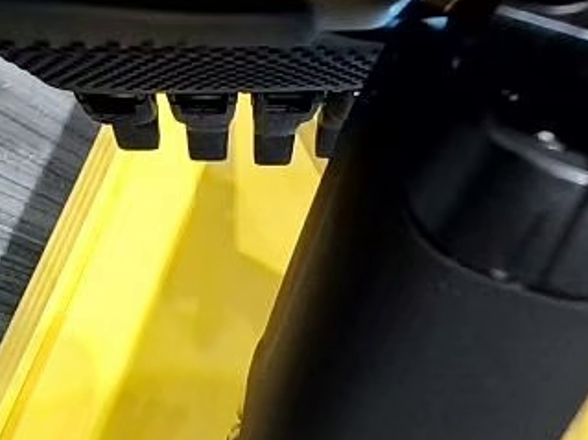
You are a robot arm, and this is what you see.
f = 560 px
1. How far does the camera sit from the spot at column 347, row 74? Reply in plain English.
About 3.4 inches.
2. From where this photo was taken, how far away is the spot at column 17, row 183? Reply in plain English.
Around 23.7 inches.
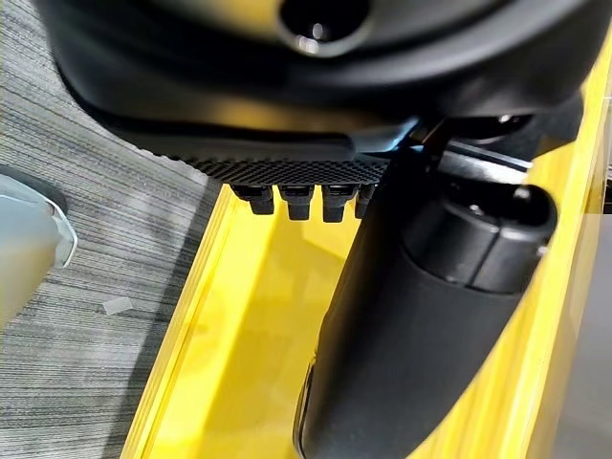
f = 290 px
3. How far does the camera sit from the spot at column 500, row 401? Reply in plain English.
About 7.1 inches.
4. From where this photo was taken, how far away is the spot at column 452, row 288? Reply in plain English.
Around 2.4 inches.
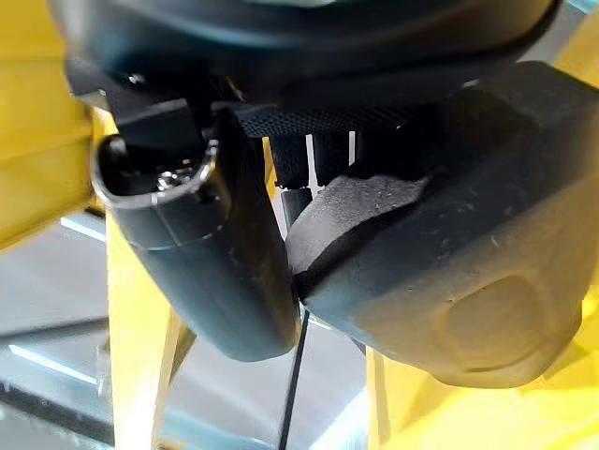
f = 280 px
5. How far does the camera sit from the spot at column 460, row 247? Reply in plain English.
About 3.5 inches.
6. From where this photo was taken, how far away is the spot at column 192, row 231? Reply in plain English.
Around 2.5 inches.
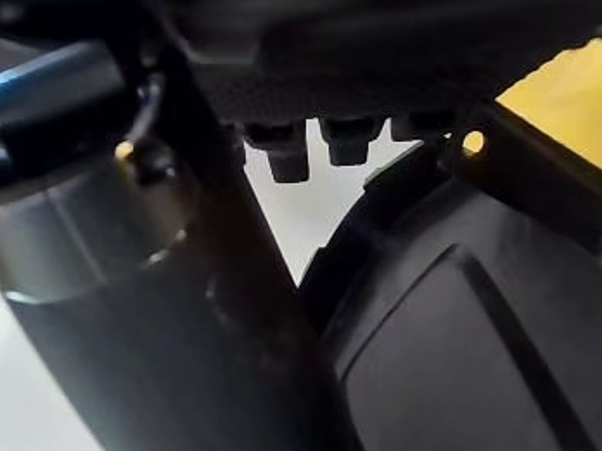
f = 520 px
7. How far does the camera sit from the spot at column 291, row 337? Reply in plain English.
About 2.7 inches.
8. From where this photo was taken, how far away is the spot at column 554, row 249? Reply in plain English.
Around 4.4 inches.
